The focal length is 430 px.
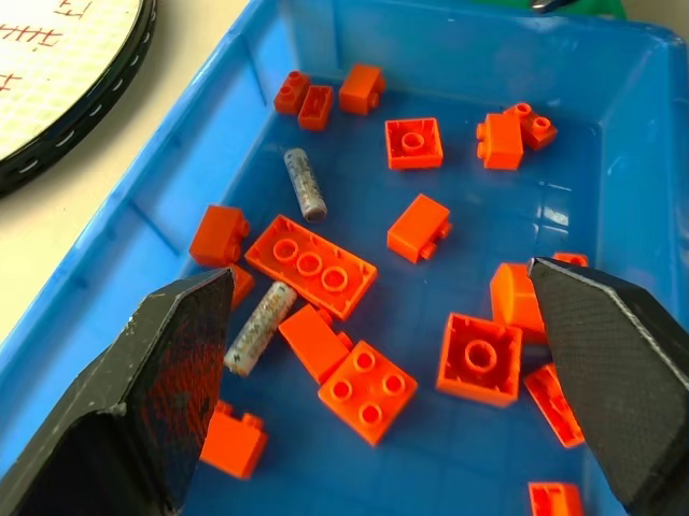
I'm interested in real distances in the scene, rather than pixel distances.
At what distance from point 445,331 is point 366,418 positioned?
55mm

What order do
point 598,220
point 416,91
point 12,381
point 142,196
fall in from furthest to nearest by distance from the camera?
1. point 416,91
2. point 598,220
3. point 142,196
4. point 12,381

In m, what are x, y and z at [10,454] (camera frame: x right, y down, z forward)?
(-0.116, 0.067, 0.144)

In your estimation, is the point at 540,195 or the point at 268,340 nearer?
the point at 268,340

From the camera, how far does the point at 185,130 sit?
0.201 m

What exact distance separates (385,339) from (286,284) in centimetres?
5.3

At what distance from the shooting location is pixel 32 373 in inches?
5.76

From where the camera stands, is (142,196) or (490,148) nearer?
(142,196)

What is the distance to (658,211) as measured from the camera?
0.563 feet

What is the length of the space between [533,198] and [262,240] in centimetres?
14.6

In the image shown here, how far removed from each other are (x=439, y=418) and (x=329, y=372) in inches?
1.94

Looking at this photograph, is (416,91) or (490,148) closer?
(490,148)

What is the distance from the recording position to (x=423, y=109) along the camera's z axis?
0.266 metres

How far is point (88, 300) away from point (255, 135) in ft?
0.463

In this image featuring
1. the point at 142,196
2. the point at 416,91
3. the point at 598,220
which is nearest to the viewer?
the point at 142,196

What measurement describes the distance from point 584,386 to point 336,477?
0.119 metres

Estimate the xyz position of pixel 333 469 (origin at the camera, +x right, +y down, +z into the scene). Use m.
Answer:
(-0.005, 0.084, 0.169)

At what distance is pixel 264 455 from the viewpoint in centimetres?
17.4

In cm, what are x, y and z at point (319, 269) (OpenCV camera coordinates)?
(-1.3, 0.5, 20.3)

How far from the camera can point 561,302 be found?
0.088 m

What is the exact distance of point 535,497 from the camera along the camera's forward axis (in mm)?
159

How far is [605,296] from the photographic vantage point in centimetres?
7.2

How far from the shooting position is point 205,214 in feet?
0.717
